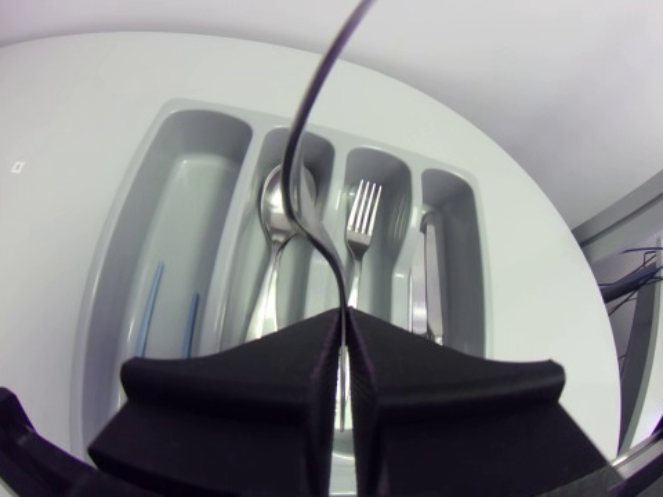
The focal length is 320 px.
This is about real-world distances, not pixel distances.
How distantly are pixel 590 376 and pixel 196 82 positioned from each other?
2.040 ft

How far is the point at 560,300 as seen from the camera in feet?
1.049

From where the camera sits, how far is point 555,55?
317 mm

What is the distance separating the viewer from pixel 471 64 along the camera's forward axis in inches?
14.78

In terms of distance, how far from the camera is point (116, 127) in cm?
25.4

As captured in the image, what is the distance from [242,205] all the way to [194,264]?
7.0 centimetres

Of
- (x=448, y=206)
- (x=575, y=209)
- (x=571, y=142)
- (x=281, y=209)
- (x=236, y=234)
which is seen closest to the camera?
(x=236, y=234)

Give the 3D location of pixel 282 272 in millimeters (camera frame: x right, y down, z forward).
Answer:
(-38, 19, 242)

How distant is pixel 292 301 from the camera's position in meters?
0.234

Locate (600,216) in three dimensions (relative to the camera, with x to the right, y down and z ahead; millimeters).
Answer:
(416, -44, 354)

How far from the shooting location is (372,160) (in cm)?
25.4

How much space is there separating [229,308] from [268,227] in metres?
0.071

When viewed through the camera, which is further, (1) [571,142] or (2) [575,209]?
(2) [575,209]

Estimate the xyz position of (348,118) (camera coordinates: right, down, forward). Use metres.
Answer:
(0.019, -0.148, 0.334)

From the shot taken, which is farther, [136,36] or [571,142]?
[571,142]

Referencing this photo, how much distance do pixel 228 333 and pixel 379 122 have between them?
0.280 metres

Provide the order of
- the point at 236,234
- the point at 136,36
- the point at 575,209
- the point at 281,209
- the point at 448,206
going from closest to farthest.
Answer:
1. the point at 236,234
2. the point at 281,209
3. the point at 448,206
4. the point at 136,36
5. the point at 575,209

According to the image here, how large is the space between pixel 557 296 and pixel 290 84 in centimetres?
42.3

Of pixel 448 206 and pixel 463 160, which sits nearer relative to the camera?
pixel 448 206

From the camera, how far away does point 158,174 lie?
0.220m

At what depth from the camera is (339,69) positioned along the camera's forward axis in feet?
1.210

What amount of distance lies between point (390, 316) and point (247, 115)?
190 millimetres

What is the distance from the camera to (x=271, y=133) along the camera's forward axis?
0.227 metres
